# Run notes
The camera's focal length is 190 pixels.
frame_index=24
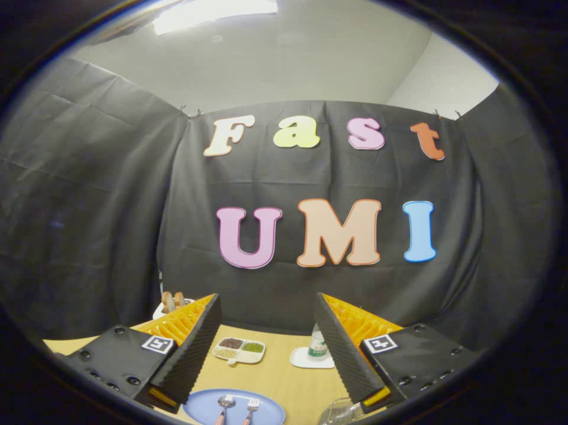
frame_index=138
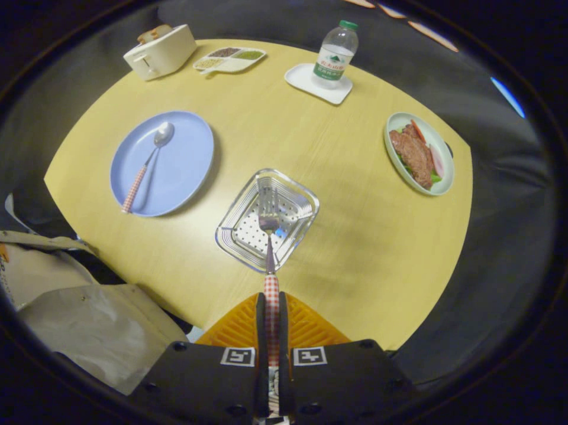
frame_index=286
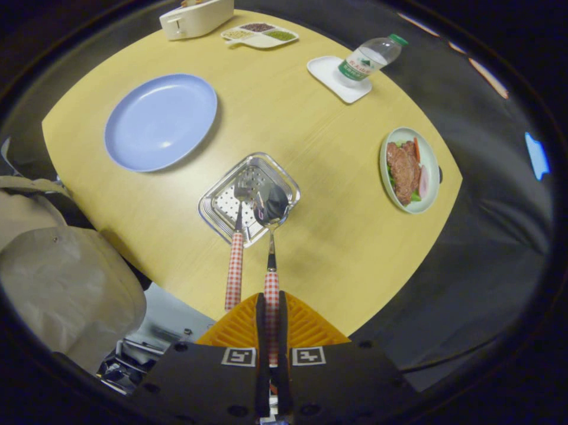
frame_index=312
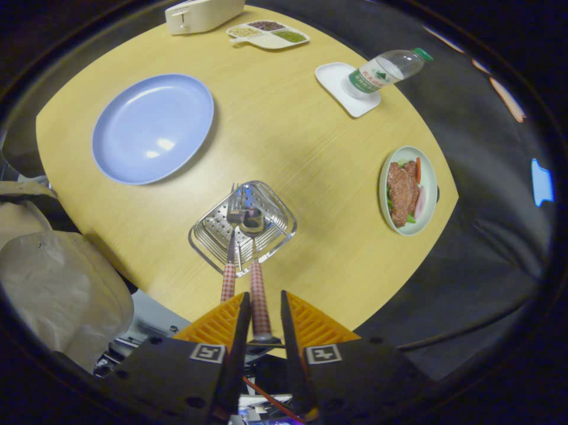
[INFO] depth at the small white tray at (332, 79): 29.0 cm.
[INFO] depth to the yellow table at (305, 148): 30.1 cm.
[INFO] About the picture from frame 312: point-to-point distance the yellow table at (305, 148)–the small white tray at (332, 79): 19.8 cm.
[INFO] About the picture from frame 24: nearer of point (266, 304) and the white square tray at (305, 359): The white square tray at (305, 359).
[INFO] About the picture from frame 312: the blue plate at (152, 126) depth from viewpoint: 22.8 cm.
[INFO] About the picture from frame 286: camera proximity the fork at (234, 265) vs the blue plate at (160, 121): The fork.
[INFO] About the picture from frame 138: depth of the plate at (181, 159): 28.5 cm.
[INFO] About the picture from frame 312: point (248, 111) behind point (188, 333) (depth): 19.5 cm.
